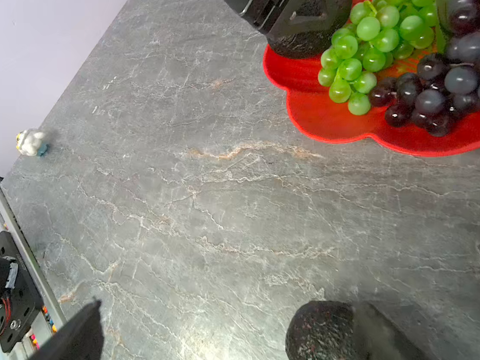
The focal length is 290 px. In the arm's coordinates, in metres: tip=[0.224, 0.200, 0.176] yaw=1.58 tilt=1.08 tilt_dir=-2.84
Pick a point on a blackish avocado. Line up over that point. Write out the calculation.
Blackish avocado: at (321, 351)
Going straight down, the gripper lands at: (311, 328)
Gap right in the image ~ 0.004 m
Gap up in the image ~ -0.012 m
Image right, in the arm's axes = (cos(yaw), sin(yaw)) = (cos(1.58), sin(1.58)) = (-0.009, 1.000)
Image up, in the arm's axes = (-sin(yaw), cos(yaw)) = (-1.000, -0.009)
Move = gap right * image right + gap up * image up = 0.004 * (-0.009, 1.000) + (-0.012) * (-1.000, -0.009) = (0.012, 0.004) m
Target = tip + move = (0.224, 0.200) + (0.012, 0.004) = (0.236, 0.204) m
Length of the move = sqrt(0.012**2 + 0.004**2) = 0.013 m
Already lined up (within 0.02 m)? 0.013 < 0.02, so yes
